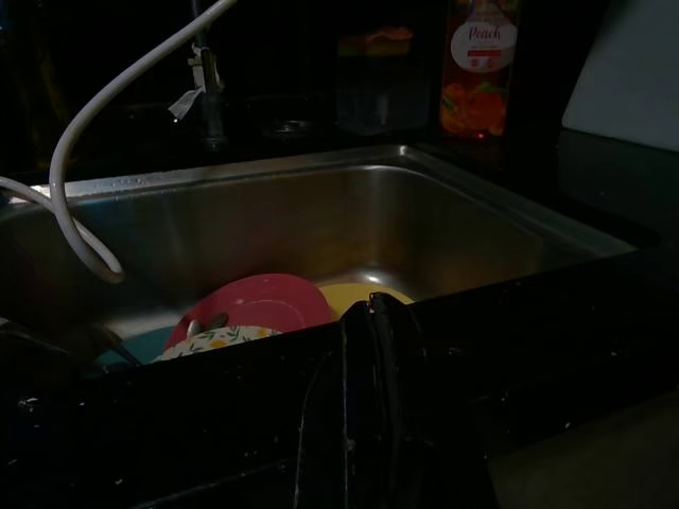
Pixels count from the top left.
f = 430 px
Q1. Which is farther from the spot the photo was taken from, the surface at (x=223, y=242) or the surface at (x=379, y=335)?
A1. surface at (x=223, y=242)

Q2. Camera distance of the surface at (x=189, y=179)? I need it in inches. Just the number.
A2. 21.7

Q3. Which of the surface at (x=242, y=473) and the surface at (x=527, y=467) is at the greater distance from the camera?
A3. surface at (x=527, y=467)

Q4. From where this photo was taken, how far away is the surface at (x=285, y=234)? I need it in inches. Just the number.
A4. 24.0

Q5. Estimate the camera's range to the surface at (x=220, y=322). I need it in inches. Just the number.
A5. 22.5

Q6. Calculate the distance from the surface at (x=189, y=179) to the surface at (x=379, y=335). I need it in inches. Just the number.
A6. 20.4

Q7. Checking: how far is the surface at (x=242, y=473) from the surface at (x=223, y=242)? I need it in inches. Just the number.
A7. 18.5

